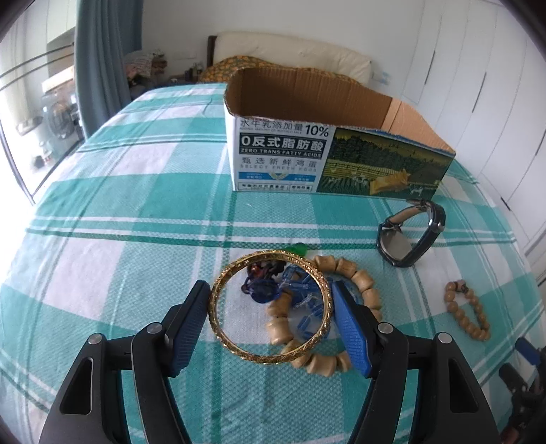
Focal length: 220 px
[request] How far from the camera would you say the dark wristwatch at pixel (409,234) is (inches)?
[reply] 8.1
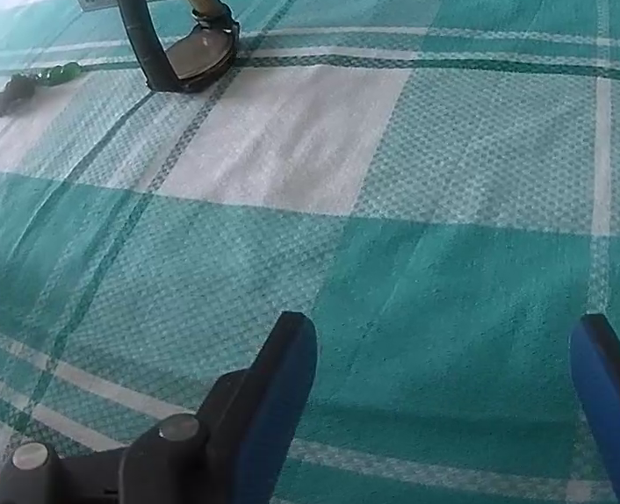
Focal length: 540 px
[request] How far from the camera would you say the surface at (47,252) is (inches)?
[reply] 7.6
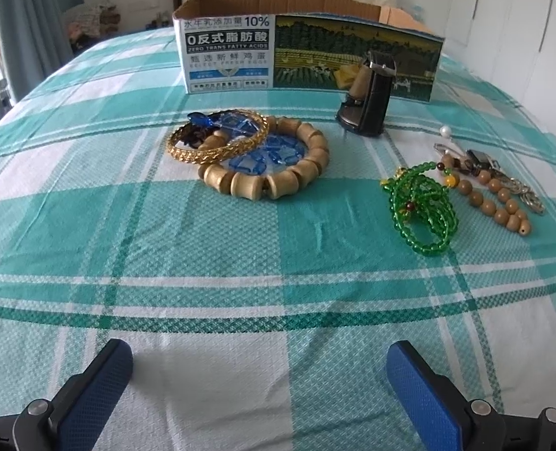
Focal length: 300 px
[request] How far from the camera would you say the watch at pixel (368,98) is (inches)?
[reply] 7.8
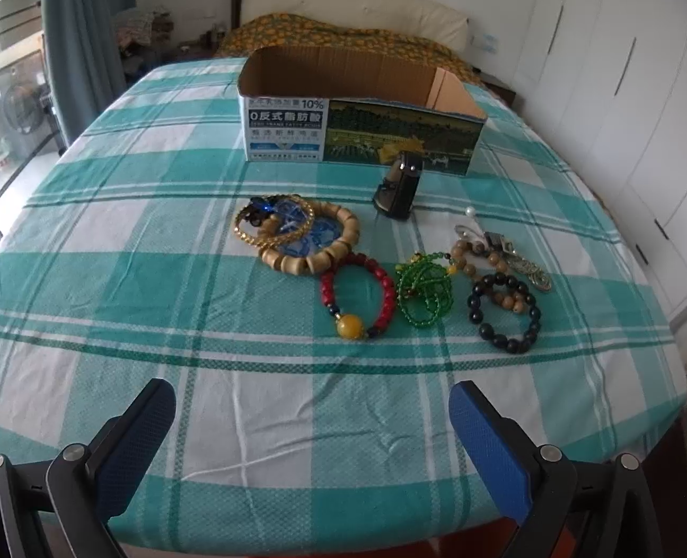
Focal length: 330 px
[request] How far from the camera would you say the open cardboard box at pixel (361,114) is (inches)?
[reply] 12.2
